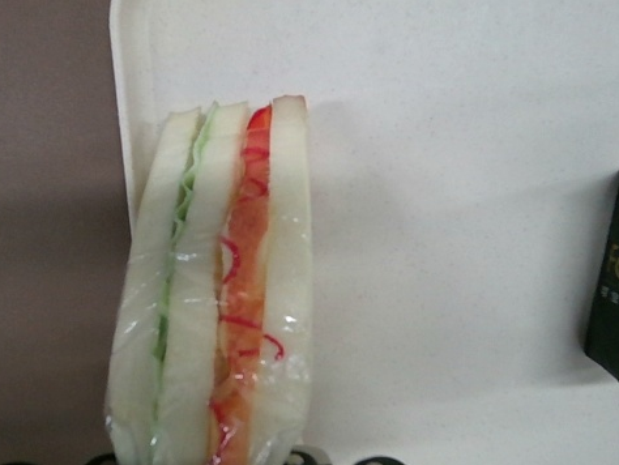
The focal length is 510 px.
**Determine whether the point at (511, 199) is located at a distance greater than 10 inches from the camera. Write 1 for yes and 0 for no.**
0

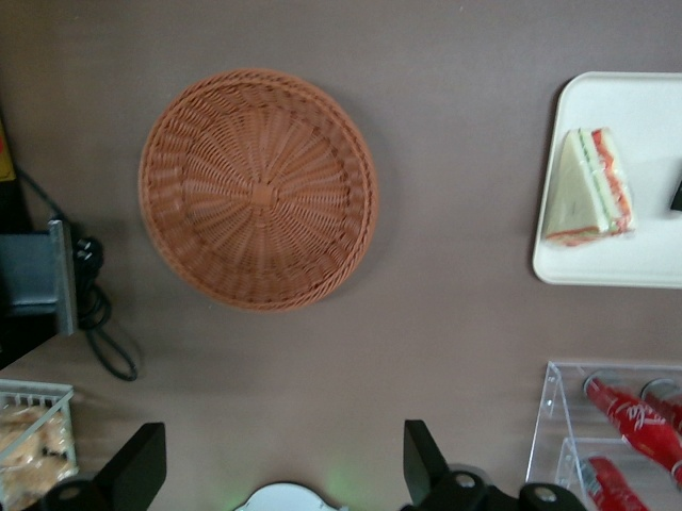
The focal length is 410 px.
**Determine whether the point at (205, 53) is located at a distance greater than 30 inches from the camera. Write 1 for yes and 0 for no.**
0

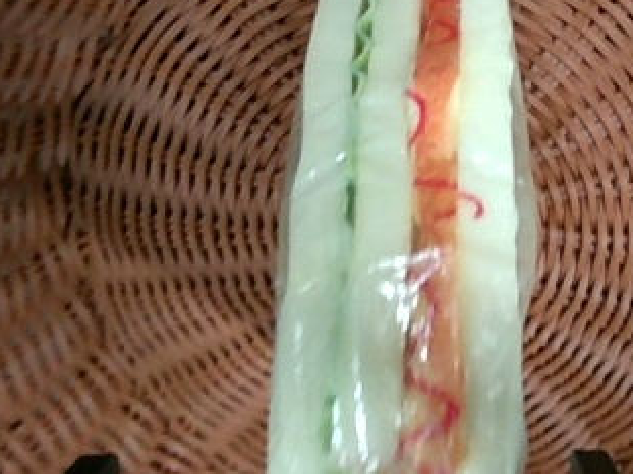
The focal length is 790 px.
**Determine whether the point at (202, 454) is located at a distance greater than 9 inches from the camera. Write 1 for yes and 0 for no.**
1

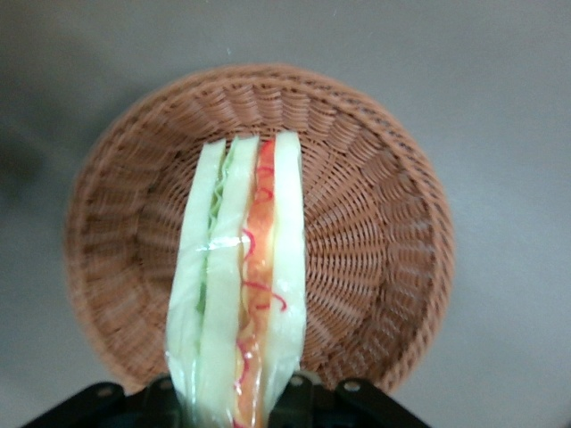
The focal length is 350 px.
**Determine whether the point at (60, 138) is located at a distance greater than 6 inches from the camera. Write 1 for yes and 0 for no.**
1

